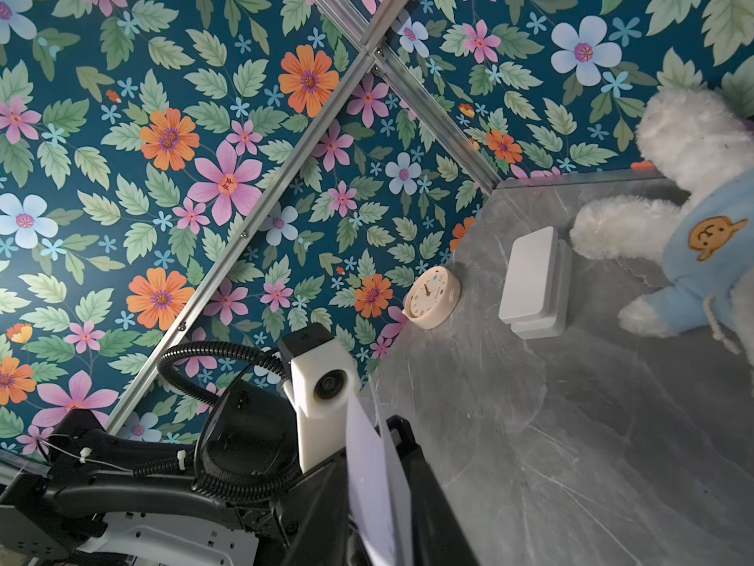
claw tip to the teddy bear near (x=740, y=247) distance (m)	0.34
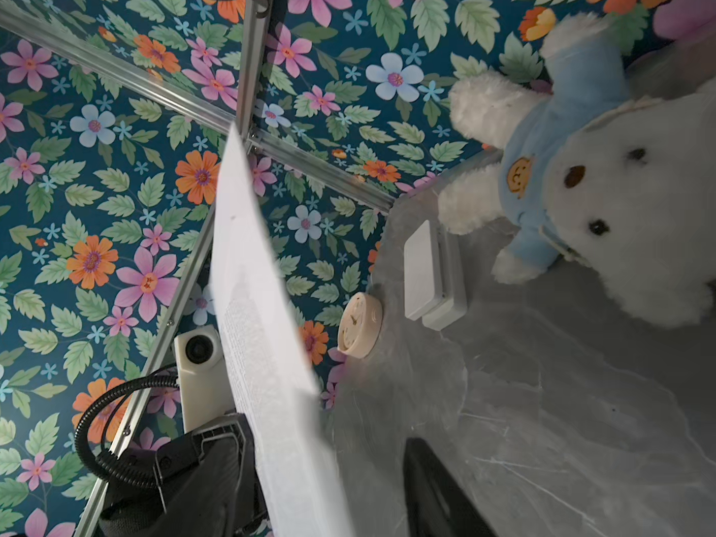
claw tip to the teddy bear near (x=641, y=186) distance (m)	0.25
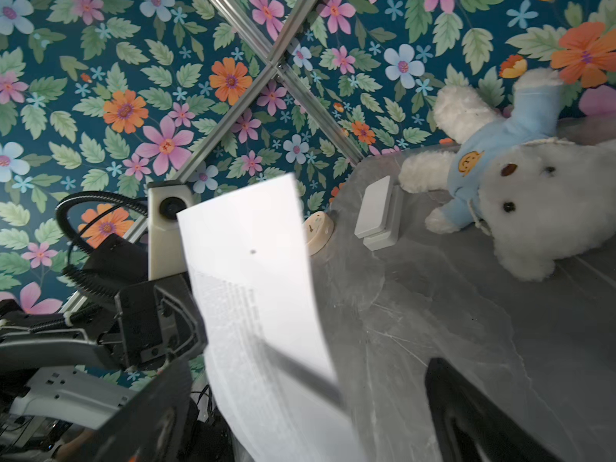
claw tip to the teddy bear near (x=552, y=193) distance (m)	0.30
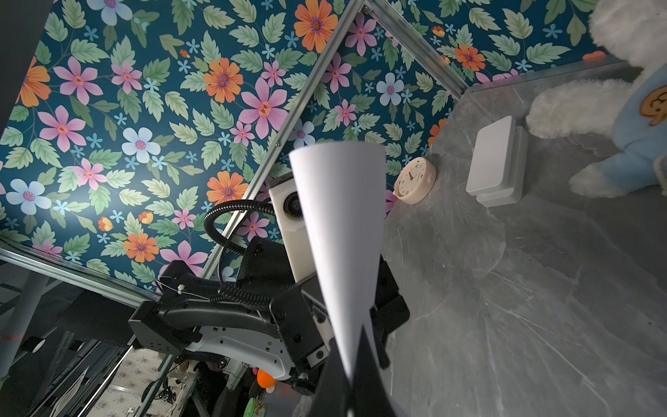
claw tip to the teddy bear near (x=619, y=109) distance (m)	0.40
